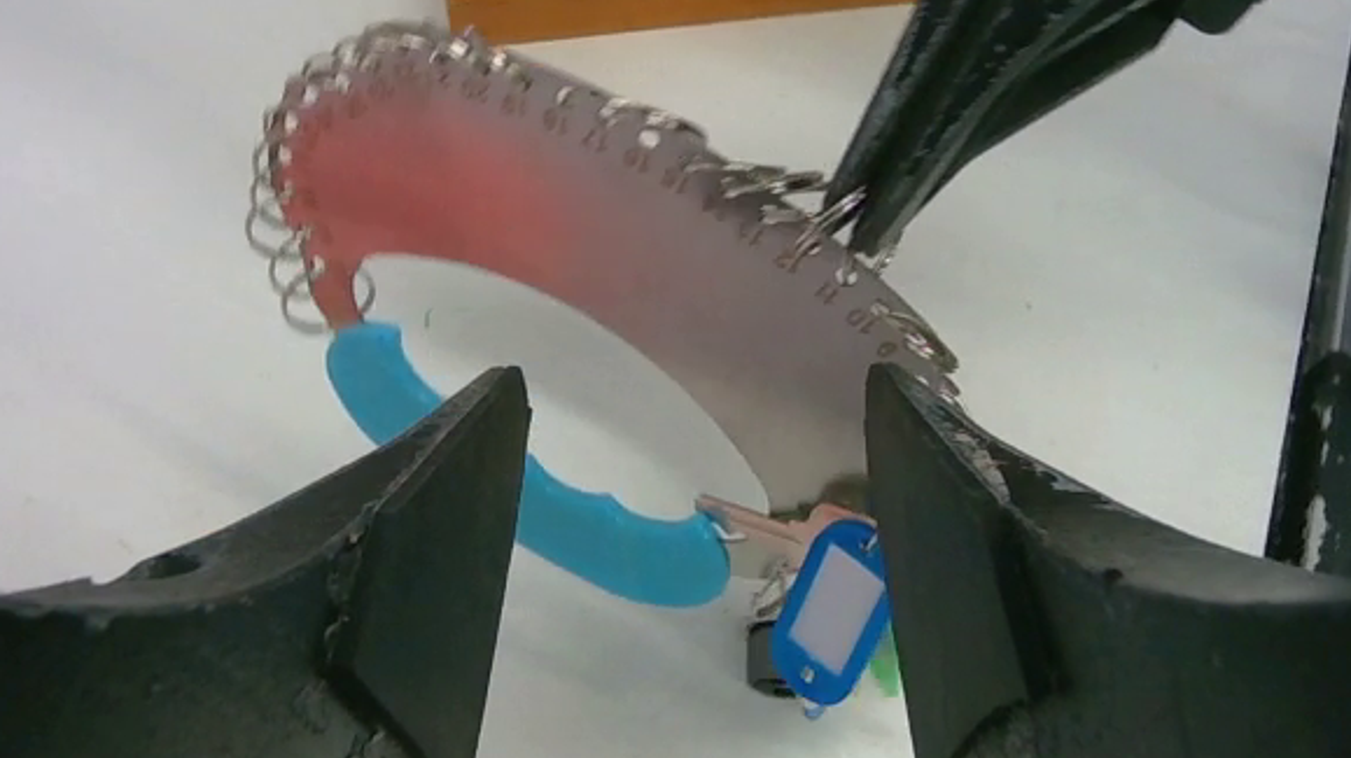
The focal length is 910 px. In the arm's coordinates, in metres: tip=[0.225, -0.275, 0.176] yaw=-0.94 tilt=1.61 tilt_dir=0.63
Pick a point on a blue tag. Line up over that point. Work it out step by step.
Blue tag: pixel (836, 616)
Where the gripper would land: (670, 696)
Gap right in the image ≈ 0.034 m
Gap up in the image ≈ -0.011 m, ignoring height (the point only appears above the landing spot because of the viewpoint)
Image right, in the arm's axes = (cos(yaw), sin(yaw)) = (cos(-0.94), sin(-0.94)) = (0.590, -0.808)
Image up, in the arm's axes = (-sin(yaw), cos(yaw)) = (0.808, 0.590)
Move = gap right × image right + gap up × image up = 0.034 × (0.590, -0.808) + (-0.011) × (0.808, 0.590) = (0.011, -0.034) m
Target = tip + move = (0.225, -0.275) + (0.011, -0.034) = (0.236, -0.309) m
Length of the move = √(0.011² + (-0.034)²) = 0.036 m
Lined up to begin with (within 0.02 m)? 0.036 ≥ 0.02, so no
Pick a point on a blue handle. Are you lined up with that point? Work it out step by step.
Blue handle: pixel (638, 558)
Where the gripper would land: (670, 696)
Gap right in the image ≈ -0.009 m
Gap up in the image ≈ 0.013 m
Image right, in the arm's axes = (cos(yaw), sin(yaw)) = (cos(-0.94), sin(-0.94)) = (0.590, -0.808)
Image up, in the arm's axes = (-sin(yaw), cos(yaw)) = (0.808, 0.590)
Move = gap right × image right + gap up × image up = -0.009 × (0.590, -0.808) + 0.013 × (0.808, 0.590) = (0.005, 0.015) m
Target = tip + move = (0.225, -0.275) + (0.005, 0.015) = (0.230, -0.260) m
Length of the move = √(0.005² + 0.015²) = 0.016 m
Lined up (within 0.02 m)? 0.016 < 0.02, so yes
